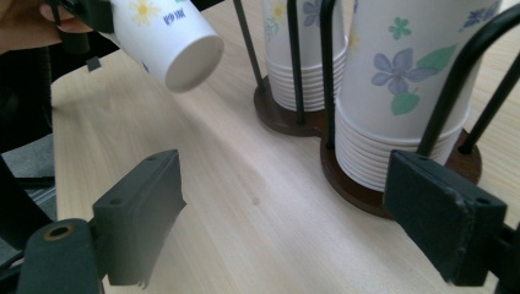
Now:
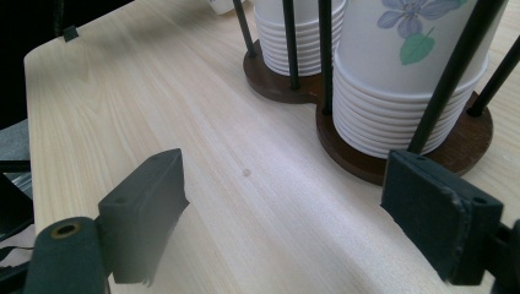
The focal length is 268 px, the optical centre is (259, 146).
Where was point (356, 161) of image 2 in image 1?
[356, 193]
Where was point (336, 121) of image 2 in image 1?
[338, 156]
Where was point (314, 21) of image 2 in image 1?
[318, 65]
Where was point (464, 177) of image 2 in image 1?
hidden
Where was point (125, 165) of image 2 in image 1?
hidden
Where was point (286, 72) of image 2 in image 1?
[293, 108]
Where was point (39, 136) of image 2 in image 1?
[64, 161]
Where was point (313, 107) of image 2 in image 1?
[317, 140]
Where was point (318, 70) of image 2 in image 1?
[321, 106]
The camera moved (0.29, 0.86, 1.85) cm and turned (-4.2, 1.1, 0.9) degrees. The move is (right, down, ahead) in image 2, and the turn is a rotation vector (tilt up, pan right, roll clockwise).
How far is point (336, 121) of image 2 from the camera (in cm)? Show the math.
Same point in image 1: (338, 156)
Lens distortion: small
Corrected for the turn = (338, 156) rotated by (4.2, -1.1, -0.9) degrees = (332, 135)
Parallax in y = 135 - 121 = 14 px
Pixels from centre = 135 - 146 = -11 px
Depth = (focal length * move down - pixels from centre * move ahead) / parallax = (268 * 0.86 - (-11) * 1.85) / 14 = (230.48 - (-20.35)) / 14 = 250.83 / 14 = 17.9 cm
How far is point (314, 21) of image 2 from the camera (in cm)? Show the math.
Same point in image 1: (318, 65)
Lens distortion: small
Corrected for the turn = (318, 65) rotated by (4.2, -1.1, -0.9) degrees = (313, 43)
Parallax in y = 43 - 21 = 22 px
Pixels from centre = 43 - 146 = -103 px
Depth = (focal length * move down - pixels from centre * move ahead) / parallax = (268 * 0.86 - (-103) * 1.85) / 22 = (230.48 - (-190.55)) / 22 = 421.03 / 22 = 19.1 cm
